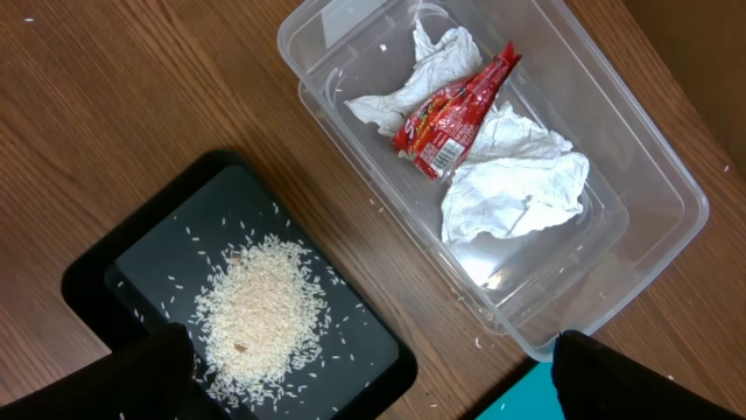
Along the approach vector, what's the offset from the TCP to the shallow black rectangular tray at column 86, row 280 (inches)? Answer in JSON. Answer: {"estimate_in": 7.7}
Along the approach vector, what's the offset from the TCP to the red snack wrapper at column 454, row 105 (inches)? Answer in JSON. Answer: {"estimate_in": 10.8}
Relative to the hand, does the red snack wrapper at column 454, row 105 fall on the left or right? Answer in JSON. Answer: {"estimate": "right"}
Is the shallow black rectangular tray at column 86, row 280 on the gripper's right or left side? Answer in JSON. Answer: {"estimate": "left"}
